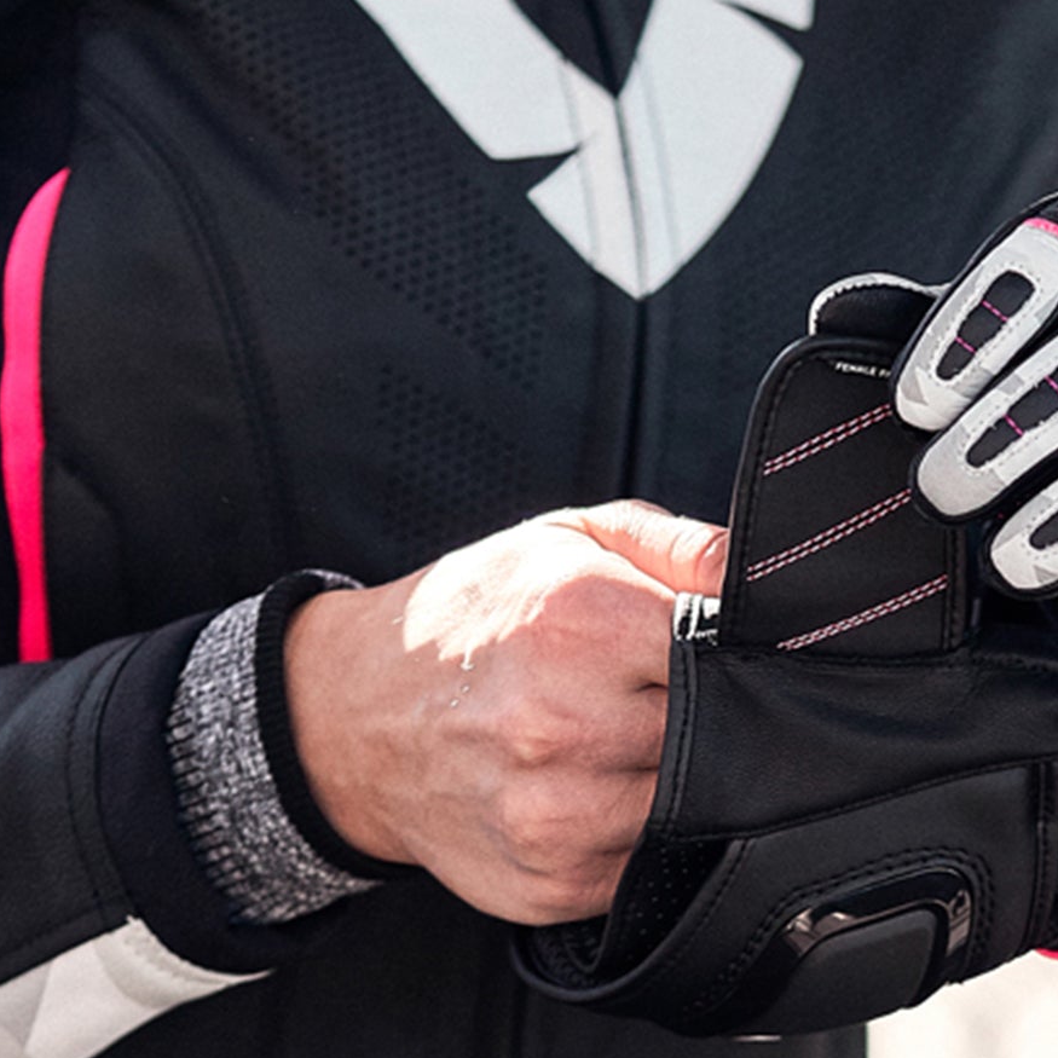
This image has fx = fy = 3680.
> Camera distance of the gray knit cuff near (x=243, y=778) (inches)? No need to be exact.
33
